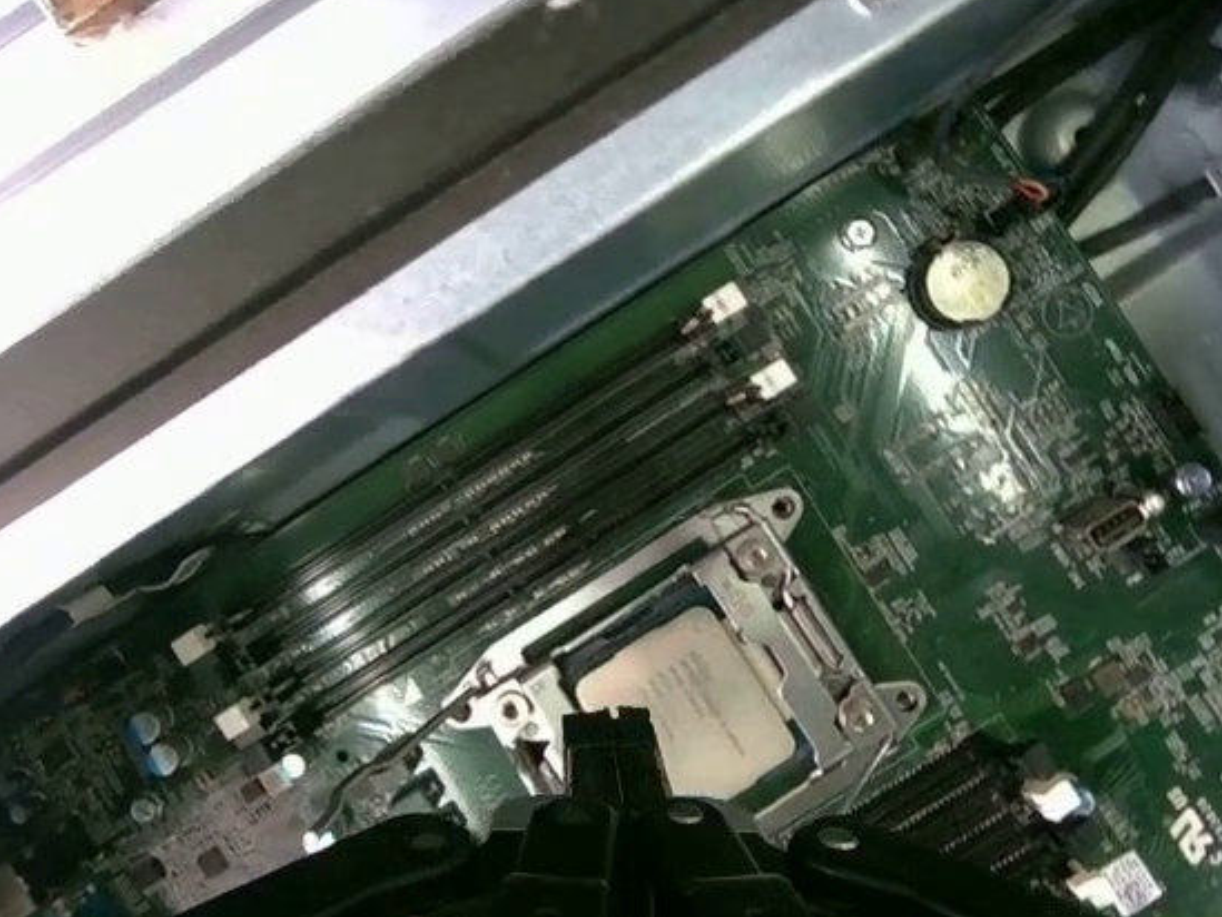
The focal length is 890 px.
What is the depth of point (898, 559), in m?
0.22
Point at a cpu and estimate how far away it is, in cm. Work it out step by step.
Position in the image: (711, 711)
Edge pixels: (636, 641), (744, 788)
Size in the image = √((744 − 636)² + (788 − 641)²) = 182 px
Physical size ≈ 4.3 cm
Depth = focal length × physical size ÷ size in the image = 890 × 4.3 ÷ 182 = 21.0 cm
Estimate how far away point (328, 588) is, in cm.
21.9
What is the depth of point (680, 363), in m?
0.21
